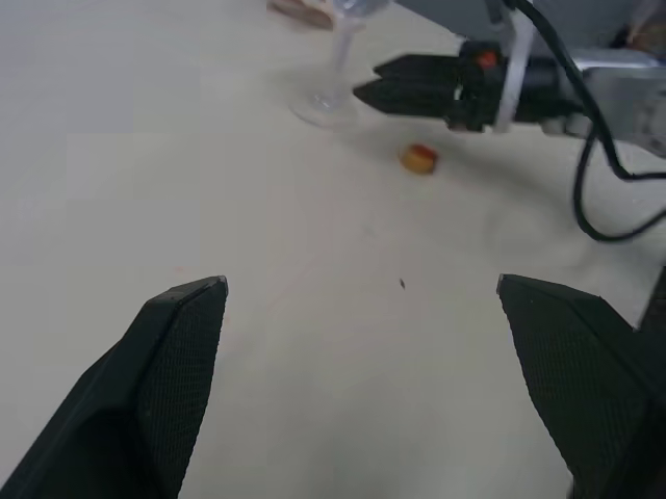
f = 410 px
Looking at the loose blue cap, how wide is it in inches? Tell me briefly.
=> I can't answer that: there isn't a loose blue cap in the photo.
